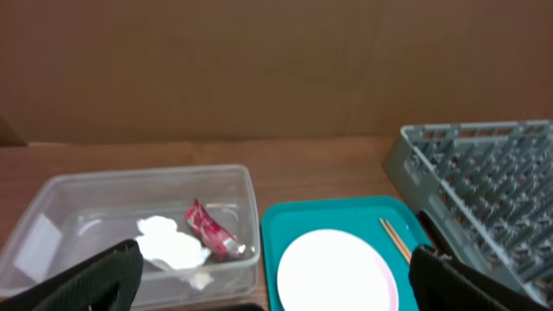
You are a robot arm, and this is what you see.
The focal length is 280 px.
(1) Looking at this frame, how far are the fingertips from the round white plate at <334, 276> in mm?
Solution: about 405 mm
(2) What's the left-right separation from the fingertips to the red wrapper at <221, 242> in mm?
Solution: left by 93 mm
(3) How far to go forward till I'm level with the red wrapper at <221, 242> in mm?
Solution: about 286 mm
